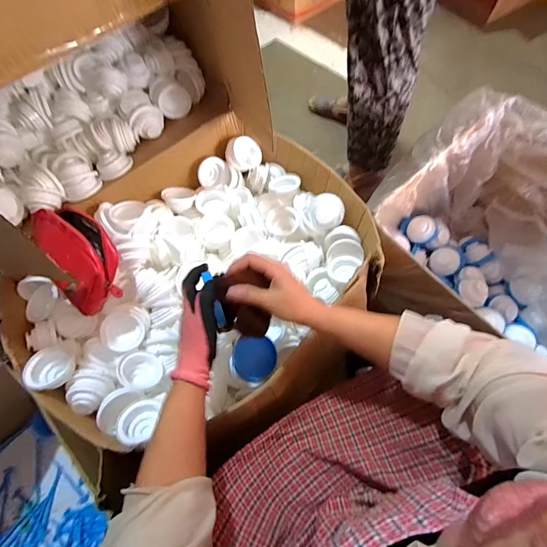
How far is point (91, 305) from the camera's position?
1.900 feet

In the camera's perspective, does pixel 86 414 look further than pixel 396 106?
No

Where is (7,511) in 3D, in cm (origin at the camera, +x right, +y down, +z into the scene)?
(-57.3, 51.3, 74.5)

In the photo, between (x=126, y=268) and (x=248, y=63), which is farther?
(x=126, y=268)

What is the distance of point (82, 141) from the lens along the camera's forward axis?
70.1 centimetres

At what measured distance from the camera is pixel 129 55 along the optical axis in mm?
742

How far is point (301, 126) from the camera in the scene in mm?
1391

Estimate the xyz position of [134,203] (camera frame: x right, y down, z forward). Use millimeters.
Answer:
(-288, -147, 707)

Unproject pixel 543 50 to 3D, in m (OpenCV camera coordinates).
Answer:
(1.115, -0.921, 1.353)

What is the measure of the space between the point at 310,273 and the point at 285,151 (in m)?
0.289

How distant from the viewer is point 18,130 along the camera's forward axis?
68.9 centimetres

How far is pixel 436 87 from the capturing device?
50.91 inches

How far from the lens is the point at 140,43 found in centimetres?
73.0

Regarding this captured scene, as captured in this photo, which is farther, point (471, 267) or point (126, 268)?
point (471, 267)

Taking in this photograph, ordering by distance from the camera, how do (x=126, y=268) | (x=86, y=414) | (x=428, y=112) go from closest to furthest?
(x=86, y=414) < (x=126, y=268) < (x=428, y=112)

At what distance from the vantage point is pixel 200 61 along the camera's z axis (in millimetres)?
762

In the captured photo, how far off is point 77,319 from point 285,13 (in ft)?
5.092

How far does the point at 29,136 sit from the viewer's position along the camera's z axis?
70.8 centimetres

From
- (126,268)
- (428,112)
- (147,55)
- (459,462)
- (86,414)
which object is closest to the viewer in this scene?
(459,462)

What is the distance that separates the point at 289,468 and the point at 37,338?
467mm

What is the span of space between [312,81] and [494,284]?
104.3 centimetres

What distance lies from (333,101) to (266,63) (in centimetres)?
46.9

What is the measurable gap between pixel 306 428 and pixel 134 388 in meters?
0.288
